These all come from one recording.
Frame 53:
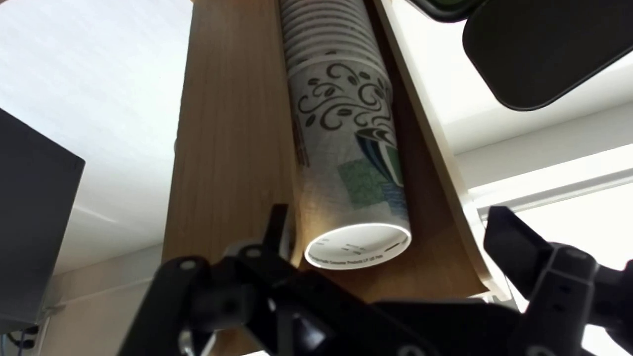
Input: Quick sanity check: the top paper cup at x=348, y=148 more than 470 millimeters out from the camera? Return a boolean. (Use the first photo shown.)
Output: False
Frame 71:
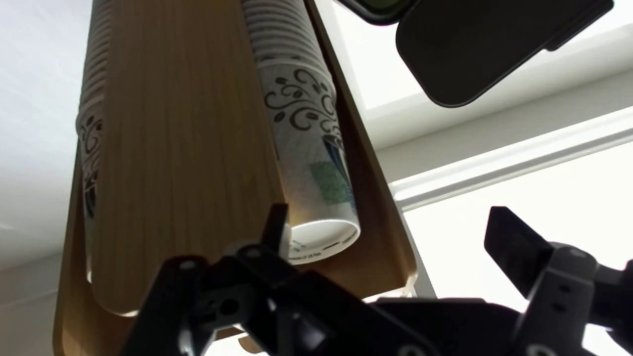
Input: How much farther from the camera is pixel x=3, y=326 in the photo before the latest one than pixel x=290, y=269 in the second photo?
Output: 446 millimeters.
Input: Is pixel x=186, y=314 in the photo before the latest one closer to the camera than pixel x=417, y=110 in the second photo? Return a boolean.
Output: True
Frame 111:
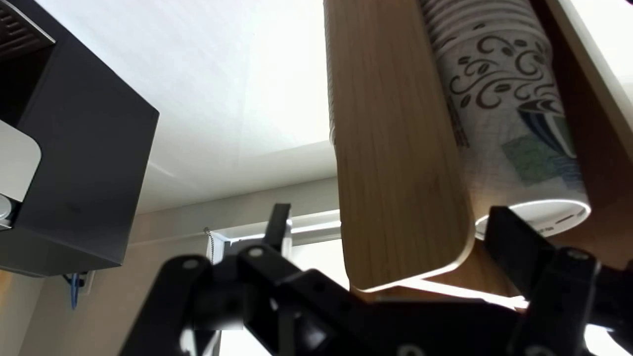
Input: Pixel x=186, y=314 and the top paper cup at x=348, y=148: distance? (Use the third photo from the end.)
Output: 120 millimeters.
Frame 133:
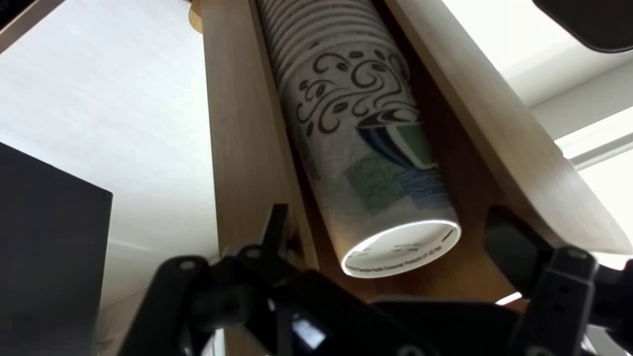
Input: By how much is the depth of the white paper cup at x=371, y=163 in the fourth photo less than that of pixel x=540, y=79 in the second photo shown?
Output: 725 millimeters.
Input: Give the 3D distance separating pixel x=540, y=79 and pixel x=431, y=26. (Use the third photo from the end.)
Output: 755 millimeters.
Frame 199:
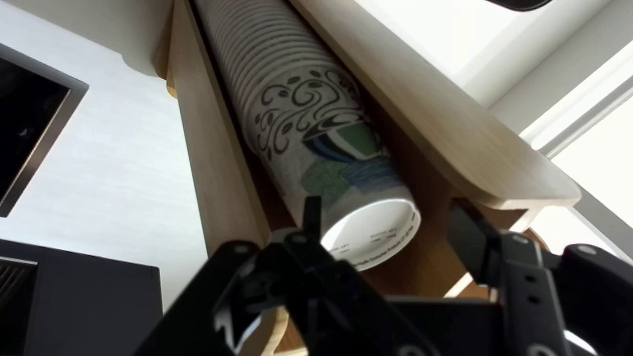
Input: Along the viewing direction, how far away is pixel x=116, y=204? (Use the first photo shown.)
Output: 905 millimeters.
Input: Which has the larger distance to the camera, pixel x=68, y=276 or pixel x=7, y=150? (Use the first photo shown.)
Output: Pixel x=68, y=276.
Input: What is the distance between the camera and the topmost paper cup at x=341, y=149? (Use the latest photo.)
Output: 213 millimeters.
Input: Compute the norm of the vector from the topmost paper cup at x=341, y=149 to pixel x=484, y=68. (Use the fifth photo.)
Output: 713 millimeters.
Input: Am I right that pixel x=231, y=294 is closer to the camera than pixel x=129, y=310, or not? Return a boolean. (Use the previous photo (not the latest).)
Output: True
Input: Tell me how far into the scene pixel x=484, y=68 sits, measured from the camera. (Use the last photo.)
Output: 794 millimeters.
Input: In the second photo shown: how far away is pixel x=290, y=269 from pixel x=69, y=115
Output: 679 millimeters.
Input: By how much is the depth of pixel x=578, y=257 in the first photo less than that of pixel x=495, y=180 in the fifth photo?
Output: 52 millimeters.
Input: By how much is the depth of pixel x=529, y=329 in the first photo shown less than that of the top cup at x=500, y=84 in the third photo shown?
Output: 156 millimeters.
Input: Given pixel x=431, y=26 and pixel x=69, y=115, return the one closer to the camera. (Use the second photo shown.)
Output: Pixel x=431, y=26.
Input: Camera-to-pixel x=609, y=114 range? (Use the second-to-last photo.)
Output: 802 millimeters.
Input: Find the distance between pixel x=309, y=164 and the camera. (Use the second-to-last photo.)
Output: 199 millimeters.
